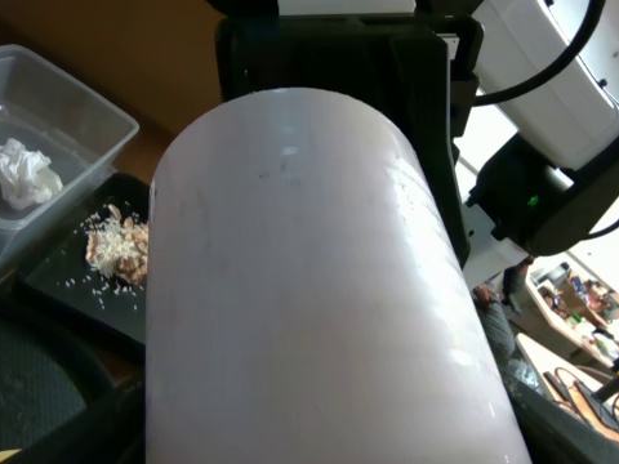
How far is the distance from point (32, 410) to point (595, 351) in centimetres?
333.7

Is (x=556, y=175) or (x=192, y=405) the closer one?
(x=192, y=405)

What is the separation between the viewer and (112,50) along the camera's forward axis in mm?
849

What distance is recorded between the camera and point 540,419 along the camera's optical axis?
0.065 m

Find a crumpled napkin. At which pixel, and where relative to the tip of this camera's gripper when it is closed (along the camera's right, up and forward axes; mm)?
[23,174], offset (-337, 101, 402)

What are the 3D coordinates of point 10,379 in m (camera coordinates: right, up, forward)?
(-0.263, -0.130, 0.373)

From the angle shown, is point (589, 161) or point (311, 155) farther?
point (589, 161)

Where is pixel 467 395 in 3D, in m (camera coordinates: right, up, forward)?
(0.024, -0.025, 0.062)

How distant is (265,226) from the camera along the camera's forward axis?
74 millimetres

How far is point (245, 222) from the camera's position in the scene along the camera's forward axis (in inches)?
2.96

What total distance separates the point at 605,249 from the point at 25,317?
337.7 centimetres

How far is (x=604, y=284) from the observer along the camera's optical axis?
3.025 meters

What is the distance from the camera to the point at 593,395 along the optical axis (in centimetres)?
147.8

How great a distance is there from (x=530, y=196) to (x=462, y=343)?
0.332 meters

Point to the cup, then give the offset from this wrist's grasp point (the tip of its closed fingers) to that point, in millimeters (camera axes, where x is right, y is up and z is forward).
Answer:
[321, 284], offset (0, 26, -30)

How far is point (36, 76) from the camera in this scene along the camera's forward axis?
595mm

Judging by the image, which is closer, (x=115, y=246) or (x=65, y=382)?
(x=65, y=382)

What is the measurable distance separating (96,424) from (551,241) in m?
0.377

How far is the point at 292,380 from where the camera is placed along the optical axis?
59mm
